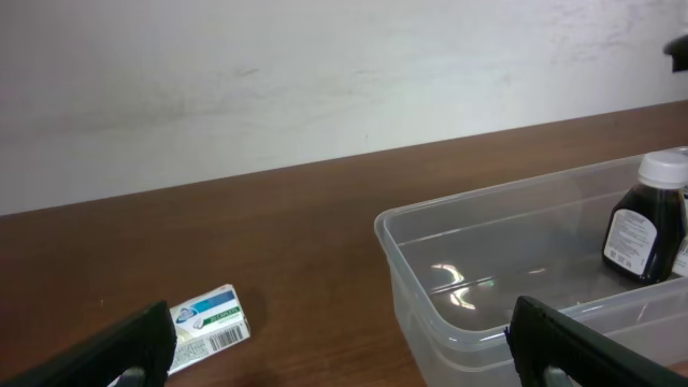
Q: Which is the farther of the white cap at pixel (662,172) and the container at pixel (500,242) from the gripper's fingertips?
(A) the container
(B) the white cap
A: (B)
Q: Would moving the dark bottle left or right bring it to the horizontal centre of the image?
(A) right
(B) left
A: (B)
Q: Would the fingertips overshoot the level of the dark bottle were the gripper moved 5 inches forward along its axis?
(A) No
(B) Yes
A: (A)
